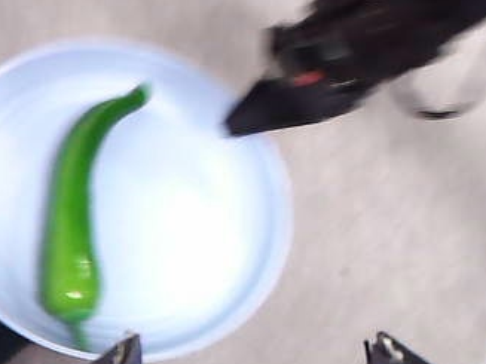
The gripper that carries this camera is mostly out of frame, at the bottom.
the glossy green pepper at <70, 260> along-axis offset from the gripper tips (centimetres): 25.5
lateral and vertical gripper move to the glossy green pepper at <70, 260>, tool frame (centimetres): left 11.2; down 9.2
